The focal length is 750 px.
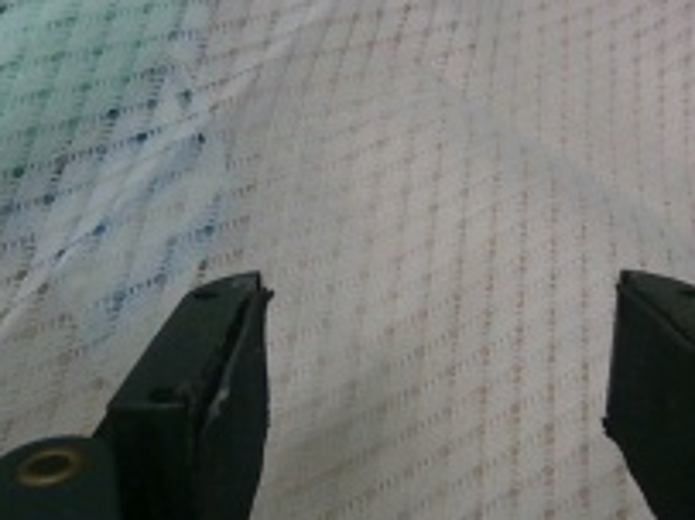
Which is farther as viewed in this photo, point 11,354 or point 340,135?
point 340,135

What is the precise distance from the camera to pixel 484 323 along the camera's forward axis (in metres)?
0.148

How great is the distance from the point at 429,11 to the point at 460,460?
0.111 m

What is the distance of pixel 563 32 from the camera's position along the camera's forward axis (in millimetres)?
189

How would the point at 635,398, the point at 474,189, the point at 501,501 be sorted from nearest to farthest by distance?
1. the point at 635,398
2. the point at 501,501
3. the point at 474,189

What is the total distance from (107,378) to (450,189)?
0.261 feet

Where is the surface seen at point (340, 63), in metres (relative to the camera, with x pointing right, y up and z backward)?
(-0.001, 0.046, -0.175)

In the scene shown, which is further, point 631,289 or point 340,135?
point 340,135

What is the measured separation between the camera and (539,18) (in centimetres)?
19.0

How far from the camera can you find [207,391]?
0.245ft

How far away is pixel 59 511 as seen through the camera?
62 millimetres

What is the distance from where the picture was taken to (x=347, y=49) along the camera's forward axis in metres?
0.177

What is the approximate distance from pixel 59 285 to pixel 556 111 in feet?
0.382

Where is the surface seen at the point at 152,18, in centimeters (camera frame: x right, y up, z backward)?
(-4.3, 5.3, -16.7)

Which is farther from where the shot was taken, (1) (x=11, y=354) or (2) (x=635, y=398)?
(1) (x=11, y=354)

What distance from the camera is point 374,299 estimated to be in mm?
148

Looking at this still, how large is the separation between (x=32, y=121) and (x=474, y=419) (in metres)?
0.106

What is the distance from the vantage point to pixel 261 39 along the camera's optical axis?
17.4 cm

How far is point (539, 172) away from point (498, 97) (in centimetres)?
2.2

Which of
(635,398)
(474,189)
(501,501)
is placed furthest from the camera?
(474,189)

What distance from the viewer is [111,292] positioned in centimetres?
14.4

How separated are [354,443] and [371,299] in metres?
0.029

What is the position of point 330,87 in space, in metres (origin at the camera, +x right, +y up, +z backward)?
(-0.004, 0.040, -0.171)
